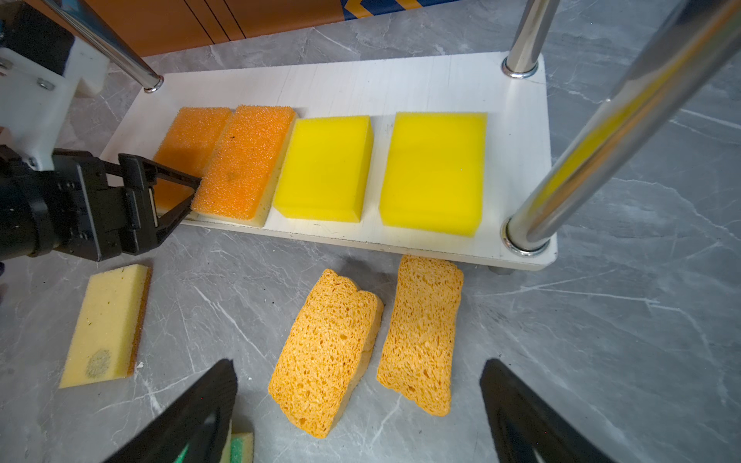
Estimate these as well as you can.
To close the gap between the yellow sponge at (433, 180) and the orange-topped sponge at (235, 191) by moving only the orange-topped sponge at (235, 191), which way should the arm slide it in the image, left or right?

right

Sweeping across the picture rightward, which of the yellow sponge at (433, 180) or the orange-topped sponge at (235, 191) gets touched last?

the yellow sponge

